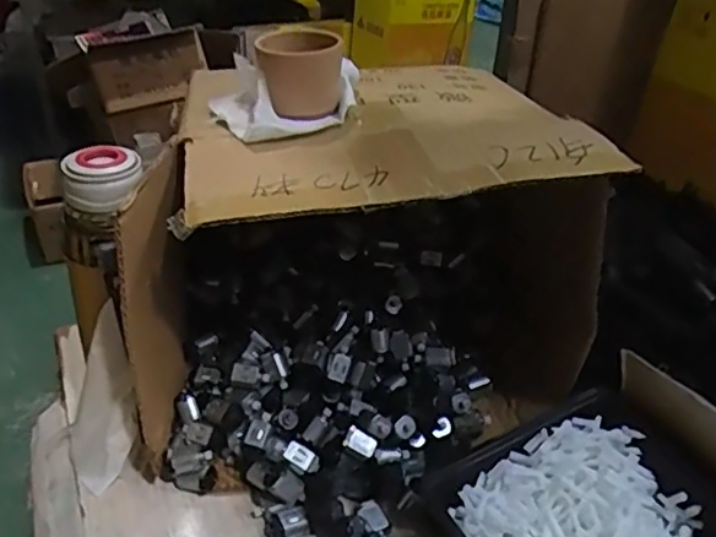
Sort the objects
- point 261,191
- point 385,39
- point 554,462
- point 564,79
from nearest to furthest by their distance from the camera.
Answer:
1. point 261,191
2. point 554,462
3. point 564,79
4. point 385,39

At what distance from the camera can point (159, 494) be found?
0.509 meters

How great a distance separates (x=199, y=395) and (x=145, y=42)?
61.63 inches

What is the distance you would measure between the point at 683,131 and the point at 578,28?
0.153 m

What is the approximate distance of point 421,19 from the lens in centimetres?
197.3

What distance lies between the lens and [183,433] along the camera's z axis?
0.514 m

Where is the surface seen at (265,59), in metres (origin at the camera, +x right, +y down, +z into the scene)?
(-0.065, -0.146, 0.485)

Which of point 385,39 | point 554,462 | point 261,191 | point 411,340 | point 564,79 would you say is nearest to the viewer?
point 261,191

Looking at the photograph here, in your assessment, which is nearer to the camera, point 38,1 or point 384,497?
point 384,497

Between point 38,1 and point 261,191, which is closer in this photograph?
point 261,191

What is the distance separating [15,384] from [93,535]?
1.259 meters

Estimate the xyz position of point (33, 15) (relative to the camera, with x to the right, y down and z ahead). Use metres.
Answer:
(-1.017, -0.794, 2.170)

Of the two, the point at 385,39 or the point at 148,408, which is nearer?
the point at 148,408

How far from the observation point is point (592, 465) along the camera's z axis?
0.467m

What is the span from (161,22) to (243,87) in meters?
1.604

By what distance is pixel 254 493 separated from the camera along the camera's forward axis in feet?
1.668

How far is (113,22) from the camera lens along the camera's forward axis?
6.482ft

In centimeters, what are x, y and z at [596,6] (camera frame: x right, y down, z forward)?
(23.7, -26.1, 68.9)

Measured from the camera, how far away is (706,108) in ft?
2.273

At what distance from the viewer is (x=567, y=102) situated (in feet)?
2.422

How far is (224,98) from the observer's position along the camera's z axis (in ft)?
1.723

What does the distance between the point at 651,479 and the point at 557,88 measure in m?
0.419

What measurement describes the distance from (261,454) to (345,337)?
107 millimetres
